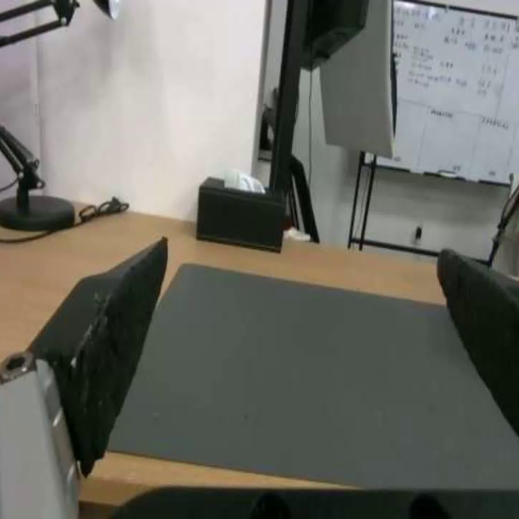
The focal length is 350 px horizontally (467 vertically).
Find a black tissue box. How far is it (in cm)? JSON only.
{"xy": [235, 217], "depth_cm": 78.7}
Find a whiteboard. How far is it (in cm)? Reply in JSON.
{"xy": [484, 85], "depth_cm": 281.3}
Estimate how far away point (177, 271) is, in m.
0.635
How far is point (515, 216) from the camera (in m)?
2.141
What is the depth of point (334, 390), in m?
0.428
